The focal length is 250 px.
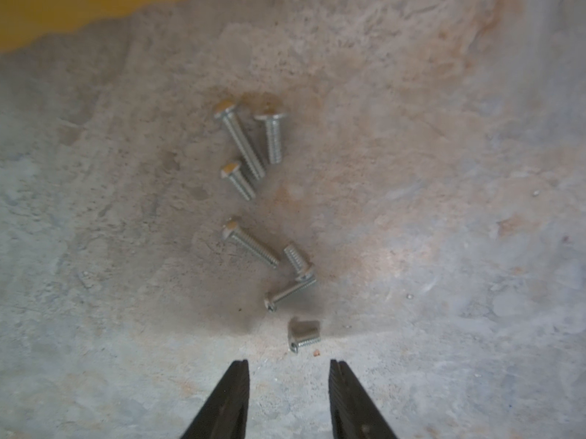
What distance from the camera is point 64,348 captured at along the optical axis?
11.1 centimetres

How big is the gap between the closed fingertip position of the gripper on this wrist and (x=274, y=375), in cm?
2.3

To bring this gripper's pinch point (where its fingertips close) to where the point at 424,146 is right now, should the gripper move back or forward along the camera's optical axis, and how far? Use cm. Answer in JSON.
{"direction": "back", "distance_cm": 1.8}

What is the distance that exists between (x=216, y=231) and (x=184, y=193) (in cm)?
1.6

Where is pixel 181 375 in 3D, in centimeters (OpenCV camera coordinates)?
(-5.2, 6.8, 11.3)

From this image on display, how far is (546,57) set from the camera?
0.221 feet

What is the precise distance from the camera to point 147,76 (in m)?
0.073

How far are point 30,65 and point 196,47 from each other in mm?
51

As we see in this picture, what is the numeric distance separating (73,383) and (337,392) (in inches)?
5.16

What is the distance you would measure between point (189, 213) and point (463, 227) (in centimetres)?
9.5

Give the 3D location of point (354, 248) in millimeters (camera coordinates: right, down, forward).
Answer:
(22, 10, 88)

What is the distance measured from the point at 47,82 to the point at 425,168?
0.118 m

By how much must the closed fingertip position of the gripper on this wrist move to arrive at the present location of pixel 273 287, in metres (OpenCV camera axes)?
(-0.008, -0.028, 0.001)

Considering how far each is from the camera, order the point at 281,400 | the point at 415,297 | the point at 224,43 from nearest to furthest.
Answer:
the point at 224,43 → the point at 415,297 → the point at 281,400

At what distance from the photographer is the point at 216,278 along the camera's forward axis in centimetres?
9.5

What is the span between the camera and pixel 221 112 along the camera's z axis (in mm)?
72

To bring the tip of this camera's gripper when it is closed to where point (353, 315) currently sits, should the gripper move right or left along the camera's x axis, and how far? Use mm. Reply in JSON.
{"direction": "right", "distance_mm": 24}

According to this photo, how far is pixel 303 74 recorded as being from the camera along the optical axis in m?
0.071

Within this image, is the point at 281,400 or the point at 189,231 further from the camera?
the point at 281,400

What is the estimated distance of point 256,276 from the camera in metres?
0.094

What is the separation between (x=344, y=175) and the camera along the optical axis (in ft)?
0.262

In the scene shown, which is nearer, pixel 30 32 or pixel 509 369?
pixel 30 32

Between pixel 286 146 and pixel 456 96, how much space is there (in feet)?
0.165

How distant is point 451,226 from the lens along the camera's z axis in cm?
8.4

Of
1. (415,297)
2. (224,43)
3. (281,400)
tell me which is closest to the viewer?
(224,43)

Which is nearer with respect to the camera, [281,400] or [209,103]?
[209,103]

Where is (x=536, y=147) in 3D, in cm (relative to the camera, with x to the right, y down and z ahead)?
(7.3, -2.0, 7.5)
